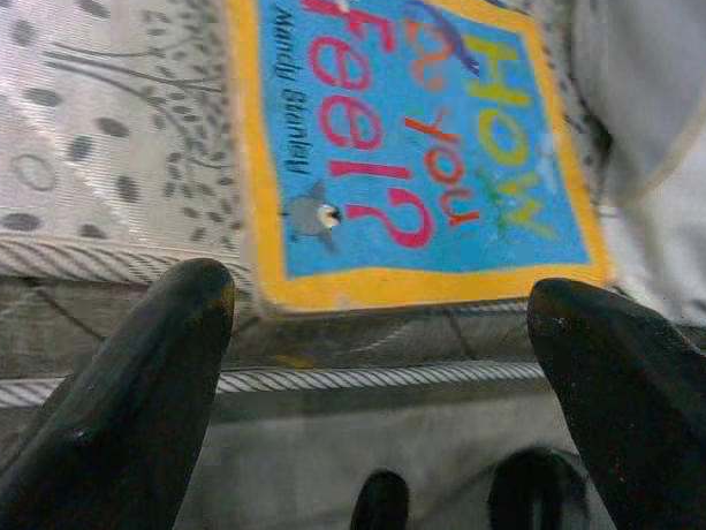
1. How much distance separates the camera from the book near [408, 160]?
roughly 7.2 inches
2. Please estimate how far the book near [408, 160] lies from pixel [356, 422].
roughly 20.7 inches
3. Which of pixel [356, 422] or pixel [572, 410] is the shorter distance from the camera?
pixel [572, 410]
